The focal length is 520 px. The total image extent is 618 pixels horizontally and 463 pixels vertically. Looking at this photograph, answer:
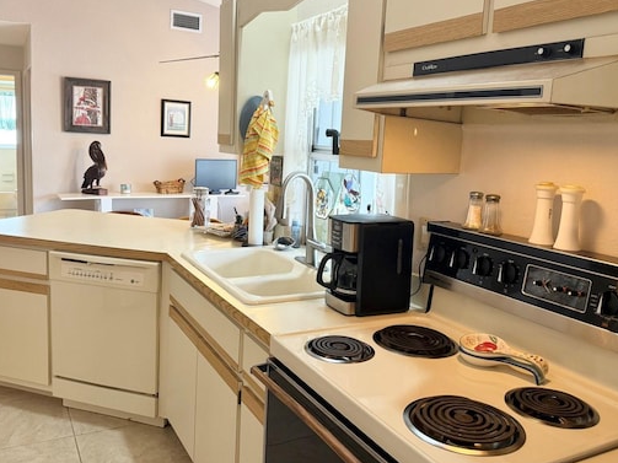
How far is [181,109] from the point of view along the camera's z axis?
5.97 metres

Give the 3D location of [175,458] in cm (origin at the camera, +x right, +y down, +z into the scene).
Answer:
(-60, 101, 233)

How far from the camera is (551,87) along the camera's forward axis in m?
0.95

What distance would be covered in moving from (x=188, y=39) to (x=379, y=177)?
4.48 metres

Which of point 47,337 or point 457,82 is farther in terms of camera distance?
point 47,337

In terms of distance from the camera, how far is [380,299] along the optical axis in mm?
1645

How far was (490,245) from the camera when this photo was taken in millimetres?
1448

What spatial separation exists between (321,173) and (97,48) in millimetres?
3909

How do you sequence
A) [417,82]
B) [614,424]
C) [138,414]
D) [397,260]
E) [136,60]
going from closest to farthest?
[614,424], [417,82], [397,260], [138,414], [136,60]

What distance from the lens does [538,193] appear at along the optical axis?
134 centimetres

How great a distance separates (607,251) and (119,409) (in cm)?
220

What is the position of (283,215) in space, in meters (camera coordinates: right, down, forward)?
(-0.13, -0.08, 2.62)

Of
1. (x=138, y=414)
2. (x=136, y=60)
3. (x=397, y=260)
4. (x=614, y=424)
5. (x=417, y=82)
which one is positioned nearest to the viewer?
(x=614, y=424)

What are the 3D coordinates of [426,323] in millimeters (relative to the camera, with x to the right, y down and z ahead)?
(363, 283, 1632)

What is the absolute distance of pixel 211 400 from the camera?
6.21 feet

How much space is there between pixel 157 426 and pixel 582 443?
6.77ft

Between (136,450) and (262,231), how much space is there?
1151 millimetres

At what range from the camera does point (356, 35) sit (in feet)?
5.23

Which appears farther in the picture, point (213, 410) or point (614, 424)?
point (213, 410)

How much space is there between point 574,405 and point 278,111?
7.05 feet

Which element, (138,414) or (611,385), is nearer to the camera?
(611,385)

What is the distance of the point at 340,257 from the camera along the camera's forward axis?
1.65 m

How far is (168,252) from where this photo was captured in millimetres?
2299
